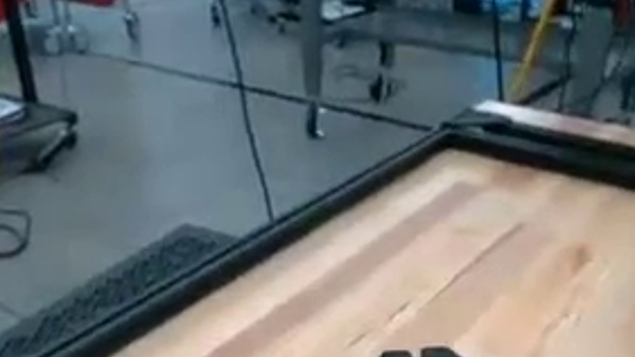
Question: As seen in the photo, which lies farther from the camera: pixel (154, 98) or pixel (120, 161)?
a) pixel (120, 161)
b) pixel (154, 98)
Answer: b

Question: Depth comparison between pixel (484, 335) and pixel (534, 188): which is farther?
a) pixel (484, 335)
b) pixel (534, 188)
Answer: b

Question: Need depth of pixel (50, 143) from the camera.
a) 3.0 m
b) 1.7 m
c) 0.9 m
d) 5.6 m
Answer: a

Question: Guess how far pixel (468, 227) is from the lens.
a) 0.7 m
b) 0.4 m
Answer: a

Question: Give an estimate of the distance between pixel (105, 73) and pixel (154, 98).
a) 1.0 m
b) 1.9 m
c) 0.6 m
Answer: c

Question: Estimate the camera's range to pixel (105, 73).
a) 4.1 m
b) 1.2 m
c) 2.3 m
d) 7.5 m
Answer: a

